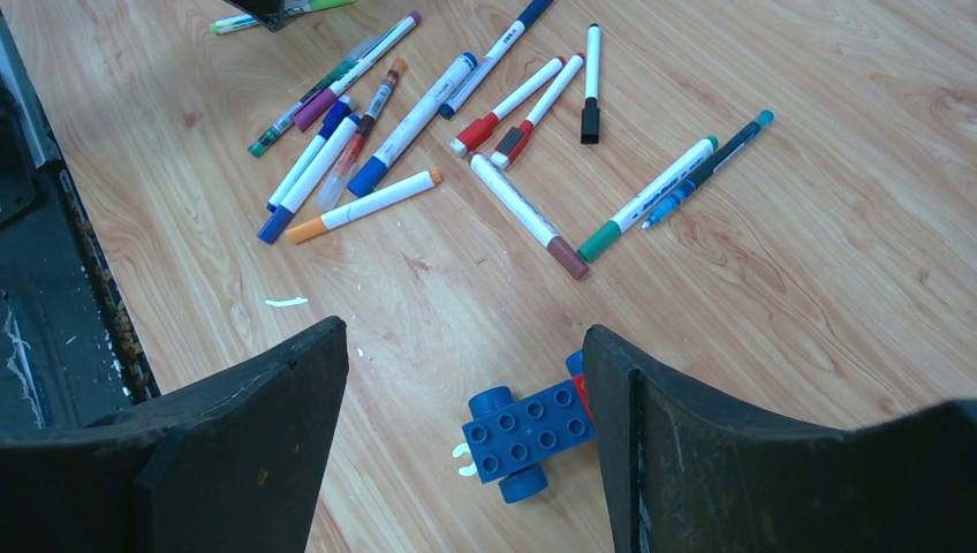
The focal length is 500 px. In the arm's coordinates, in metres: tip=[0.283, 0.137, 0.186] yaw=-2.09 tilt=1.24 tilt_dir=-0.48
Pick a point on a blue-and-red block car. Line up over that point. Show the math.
Blue-and-red block car: at (520, 431)
Going straight down, the gripper lands at: (509, 394)
Offset right in the picture ~ 0.008 m
Offset up in the picture ~ -0.022 m
Picture right, in the arm's axes = (cos(yaw), sin(yaw)) = (cos(-2.09), sin(-2.09)) = (-0.496, -0.868)
Picture up, in the arm's axes = (-sin(yaw), cos(yaw)) = (0.868, -0.496)
Move = offset right * picture right + offset up * picture up = 0.008 * (-0.496, -0.868) + (-0.022) * (0.868, -0.496) = (-0.023, 0.004) m
Target = tip + move = (0.283, 0.137) + (-0.023, 0.004) = (0.260, 0.141) m
Length of the move = sqrt((-0.023)**2 + 0.004**2) = 0.023 m
Lined up already (within 0.02 m)? 0.023 >= 0.02, so no
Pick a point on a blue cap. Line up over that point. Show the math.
Blue cap: at (371, 173)
Going straight down, the gripper lands at: (509, 394)
Offset right in the picture ~ -0.099 m
Offset up in the picture ~ 0.163 m
Picture right, in the arm's axes = (cos(yaw), sin(yaw)) = (cos(-2.09), sin(-2.09)) = (-0.496, -0.868)
Picture up, in the arm's axes = (-sin(yaw), cos(yaw)) = (0.868, -0.496)
Move = offset right * picture right + offset up * picture up = -0.099 * (-0.496, -0.868) + 0.163 * (0.868, -0.496) = (0.191, 0.005) m
Target = tip + move = (0.283, 0.137) + (0.191, 0.005) = (0.474, 0.142) m
Length of the move = sqrt(0.191**2 + 0.005**2) = 0.191 m
Lined up already (within 0.02 m)? 0.191 >= 0.02, so no
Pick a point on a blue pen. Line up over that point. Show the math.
Blue pen: at (706, 169)
Going straight down, the gripper lands at: (509, 394)
Offset right in the picture ~ 0.135 m
Offset up in the picture ~ 0.144 m
Picture right, in the arm's axes = (cos(yaw), sin(yaw)) = (cos(-2.09), sin(-2.09)) = (-0.496, -0.868)
Picture up, in the arm's axes = (-sin(yaw), cos(yaw)) = (0.868, -0.496)
Move = offset right * picture right + offset up * picture up = 0.135 * (-0.496, -0.868) + 0.144 * (0.868, -0.496) = (0.058, -0.189) m
Target = tip + move = (0.283, 0.137) + (0.058, -0.189) = (0.341, -0.052) m
Length of the move = sqrt(0.058**2 + (-0.189)**2) = 0.198 m
Lined up already (within 0.02 m)? 0.198 >= 0.02, so no
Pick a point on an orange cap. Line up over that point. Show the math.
Orange cap: at (310, 229)
Going straight down, the gripper lands at: (509, 394)
Offset right in the picture ~ -0.146 m
Offset up in the picture ~ 0.124 m
Picture right, in the arm's axes = (cos(yaw), sin(yaw)) = (cos(-2.09), sin(-2.09)) = (-0.496, -0.868)
Picture up, in the arm's axes = (-sin(yaw), cos(yaw)) = (0.868, -0.496)
Move = offset right * picture right + offset up * picture up = -0.146 * (-0.496, -0.868) + 0.124 * (0.868, -0.496) = (0.180, 0.065) m
Target = tip + move = (0.283, 0.137) + (0.180, 0.065) = (0.463, 0.202) m
Length of the move = sqrt(0.180**2 + 0.065**2) = 0.191 m
Lined up already (within 0.02 m)? 0.191 >= 0.02, so no
